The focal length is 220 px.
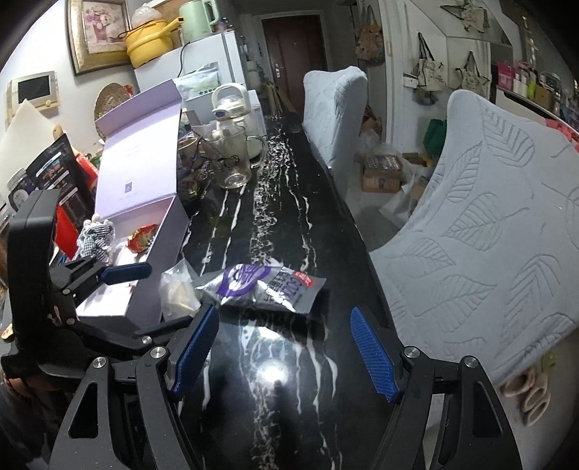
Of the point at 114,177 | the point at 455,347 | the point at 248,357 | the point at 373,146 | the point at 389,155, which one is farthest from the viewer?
the point at 373,146

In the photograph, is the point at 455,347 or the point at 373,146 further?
the point at 373,146

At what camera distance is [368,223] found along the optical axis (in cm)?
138.7

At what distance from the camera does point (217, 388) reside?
0.17m

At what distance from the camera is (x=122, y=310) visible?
0.807ft

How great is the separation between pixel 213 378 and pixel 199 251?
187 millimetres

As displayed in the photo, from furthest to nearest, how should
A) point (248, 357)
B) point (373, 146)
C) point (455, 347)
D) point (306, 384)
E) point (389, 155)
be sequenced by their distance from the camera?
point (373, 146) > point (389, 155) > point (455, 347) > point (248, 357) > point (306, 384)

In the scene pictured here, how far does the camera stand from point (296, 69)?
9.205ft

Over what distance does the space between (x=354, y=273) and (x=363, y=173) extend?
58.24 inches

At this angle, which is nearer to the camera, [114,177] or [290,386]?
[290,386]

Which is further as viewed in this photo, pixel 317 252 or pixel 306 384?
pixel 317 252

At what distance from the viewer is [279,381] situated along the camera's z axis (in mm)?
174

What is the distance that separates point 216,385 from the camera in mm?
175

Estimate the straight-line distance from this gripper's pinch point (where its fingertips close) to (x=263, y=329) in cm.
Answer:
10.0

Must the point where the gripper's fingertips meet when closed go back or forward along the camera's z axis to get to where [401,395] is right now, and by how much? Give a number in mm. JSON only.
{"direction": "back", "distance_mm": 73}

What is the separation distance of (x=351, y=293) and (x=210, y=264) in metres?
0.18

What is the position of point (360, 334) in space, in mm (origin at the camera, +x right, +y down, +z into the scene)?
(38, 45, 102)

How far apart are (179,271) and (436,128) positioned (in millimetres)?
1978

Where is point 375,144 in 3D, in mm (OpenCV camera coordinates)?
(796, -906, 1716)

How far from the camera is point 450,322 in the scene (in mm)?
293

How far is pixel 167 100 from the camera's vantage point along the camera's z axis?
34.0 cm

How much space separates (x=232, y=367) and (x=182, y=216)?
25.9cm

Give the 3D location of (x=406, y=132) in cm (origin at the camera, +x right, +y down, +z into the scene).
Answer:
(107.9, -101.2, 158.2)

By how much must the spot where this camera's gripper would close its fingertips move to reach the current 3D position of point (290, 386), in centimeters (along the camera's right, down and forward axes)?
(0.3, 8.8, 4.0)

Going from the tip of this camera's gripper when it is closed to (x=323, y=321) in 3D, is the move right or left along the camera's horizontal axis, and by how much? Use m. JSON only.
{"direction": "right", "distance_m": 0.037}

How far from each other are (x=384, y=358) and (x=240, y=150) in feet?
1.28

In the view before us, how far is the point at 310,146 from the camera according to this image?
53.3cm
